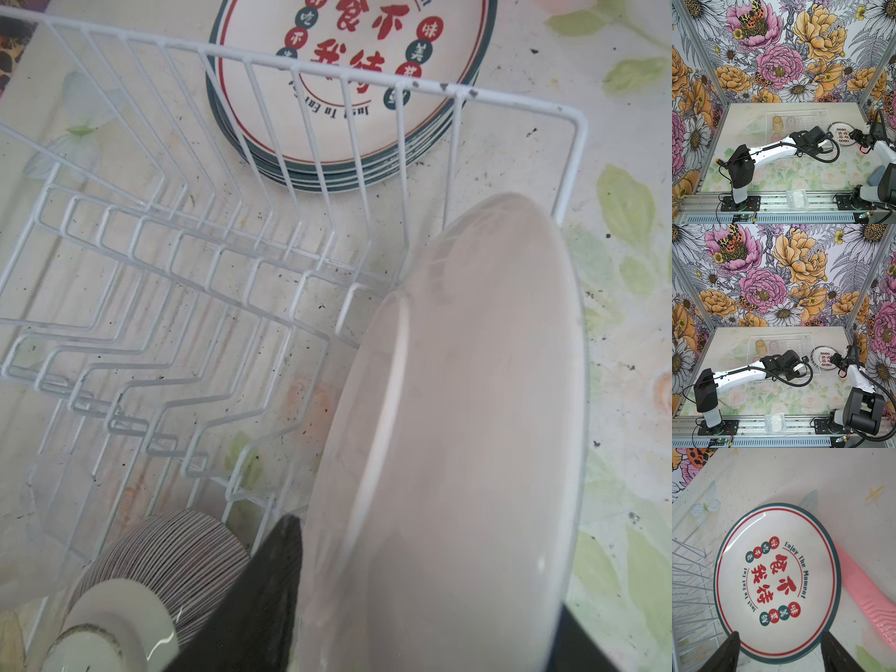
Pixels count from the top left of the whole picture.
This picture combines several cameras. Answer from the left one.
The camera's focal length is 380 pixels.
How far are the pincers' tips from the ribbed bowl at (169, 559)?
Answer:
17.1 cm
